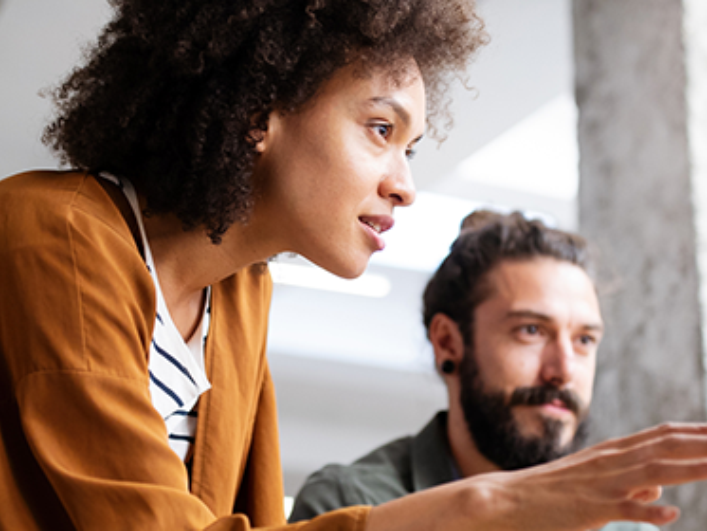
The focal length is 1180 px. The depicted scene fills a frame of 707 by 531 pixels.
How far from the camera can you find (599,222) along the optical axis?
7.84 ft

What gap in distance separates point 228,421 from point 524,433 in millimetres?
763

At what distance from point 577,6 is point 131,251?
1706 mm

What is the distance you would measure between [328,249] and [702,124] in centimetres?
119

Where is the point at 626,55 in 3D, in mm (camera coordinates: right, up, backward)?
(541, 417, -2385)

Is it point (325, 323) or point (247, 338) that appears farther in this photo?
point (325, 323)

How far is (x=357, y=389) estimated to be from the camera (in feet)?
31.8

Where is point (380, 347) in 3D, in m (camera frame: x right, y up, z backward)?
(0.20, -0.64, -9.24)

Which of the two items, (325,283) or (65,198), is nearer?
(65,198)

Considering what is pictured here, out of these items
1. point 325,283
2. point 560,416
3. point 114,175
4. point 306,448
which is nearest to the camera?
point 114,175

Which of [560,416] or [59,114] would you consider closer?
[59,114]

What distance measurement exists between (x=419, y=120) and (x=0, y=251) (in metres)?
0.50

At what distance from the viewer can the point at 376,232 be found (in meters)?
1.28

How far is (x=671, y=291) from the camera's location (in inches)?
85.7

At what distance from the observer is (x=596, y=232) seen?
2.39 m

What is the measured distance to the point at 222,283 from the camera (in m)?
1.43

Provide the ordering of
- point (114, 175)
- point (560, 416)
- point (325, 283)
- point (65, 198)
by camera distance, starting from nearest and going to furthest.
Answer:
point (65, 198) < point (114, 175) < point (560, 416) < point (325, 283)

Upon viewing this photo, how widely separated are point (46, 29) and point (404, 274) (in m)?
4.32

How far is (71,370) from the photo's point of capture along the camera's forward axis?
0.98m

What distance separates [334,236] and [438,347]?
0.93 metres

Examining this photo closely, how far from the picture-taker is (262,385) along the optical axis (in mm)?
1510

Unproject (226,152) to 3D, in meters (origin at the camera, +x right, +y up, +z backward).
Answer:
(-0.13, 0.12, -1.22)

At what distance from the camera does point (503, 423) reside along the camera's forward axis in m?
1.96
